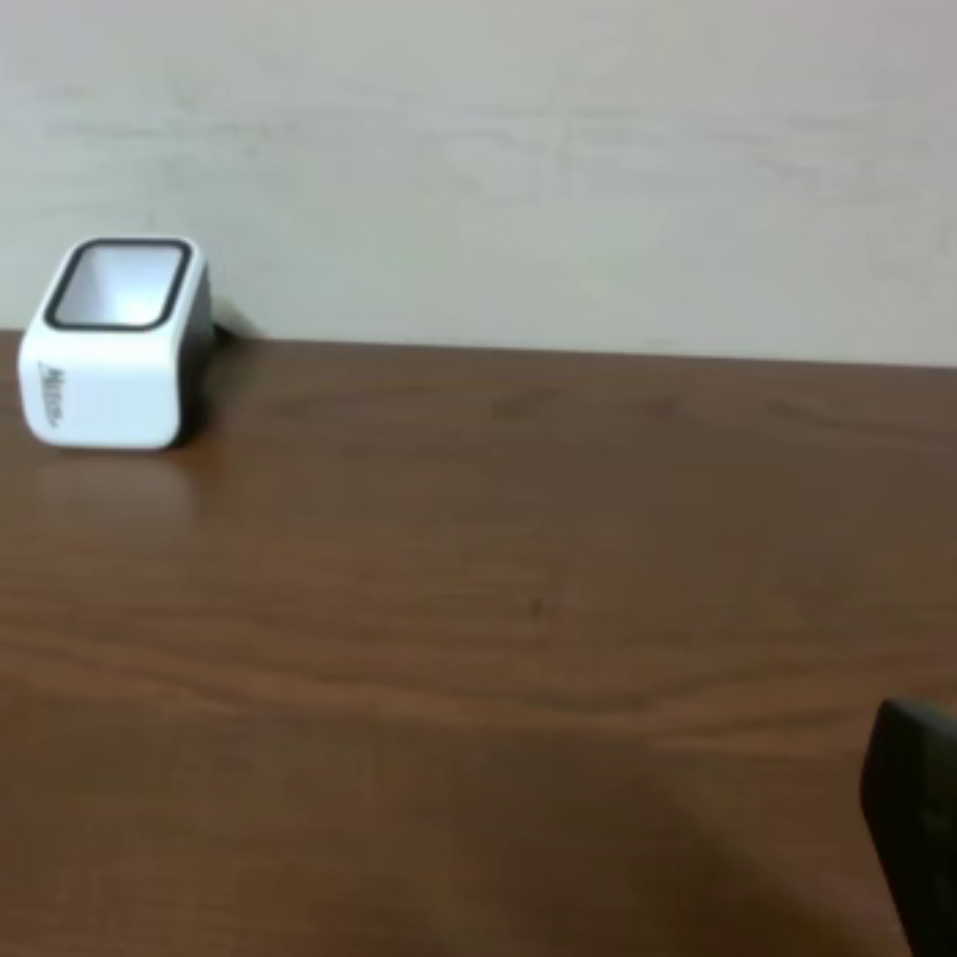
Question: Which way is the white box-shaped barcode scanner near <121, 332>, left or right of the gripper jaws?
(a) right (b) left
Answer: (b) left

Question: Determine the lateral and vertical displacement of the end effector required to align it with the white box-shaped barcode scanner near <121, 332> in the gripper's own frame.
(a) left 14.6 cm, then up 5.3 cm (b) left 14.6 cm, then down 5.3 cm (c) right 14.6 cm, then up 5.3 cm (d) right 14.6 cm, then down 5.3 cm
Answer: (b) left 14.6 cm, then down 5.3 cm

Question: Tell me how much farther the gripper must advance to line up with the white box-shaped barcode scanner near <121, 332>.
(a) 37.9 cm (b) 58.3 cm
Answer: (a) 37.9 cm

